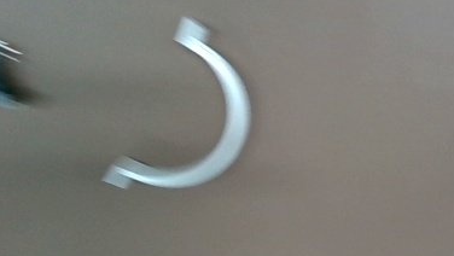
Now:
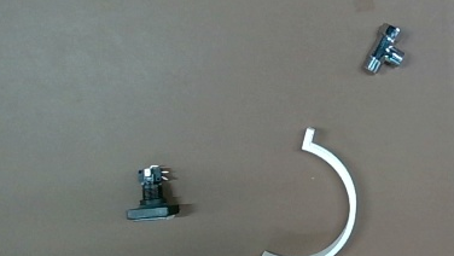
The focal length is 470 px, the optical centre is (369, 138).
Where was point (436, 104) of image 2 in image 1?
[348, 18]
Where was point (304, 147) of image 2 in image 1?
[185, 42]
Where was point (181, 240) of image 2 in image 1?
[21, 132]
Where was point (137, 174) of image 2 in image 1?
out of view
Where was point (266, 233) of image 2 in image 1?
[129, 136]
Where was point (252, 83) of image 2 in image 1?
out of view
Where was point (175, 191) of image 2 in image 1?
[17, 73]
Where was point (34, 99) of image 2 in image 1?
out of view
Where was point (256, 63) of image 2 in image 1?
out of view
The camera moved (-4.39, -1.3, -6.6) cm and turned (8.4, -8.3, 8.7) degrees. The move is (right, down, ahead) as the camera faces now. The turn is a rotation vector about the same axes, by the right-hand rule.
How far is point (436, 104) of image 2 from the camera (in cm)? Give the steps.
Same point in image 1: (348, 18)
Lens distortion: small
Without the rotation = (348, 18) rotated by (-8.4, 8.3, -8.7) degrees = (403, 88)
Disparity in x = 403 - 436 = -33 px
Pixels from centre = 403 - 369 = 34 px
Depth = (focal length × move right - pixels from centre × move ahead) / disparity = (470 × (-4.39) - 34 × (-6.6)) / (-33) = (-2063.3 - (-224.4)) / (-33) = -1838.9 / (-33) = 55.7 cm
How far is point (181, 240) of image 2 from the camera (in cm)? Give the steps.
Same point in image 1: (21, 132)
Lens distortion: too large to triangulate
Estimated depth ≈ 58.1 cm
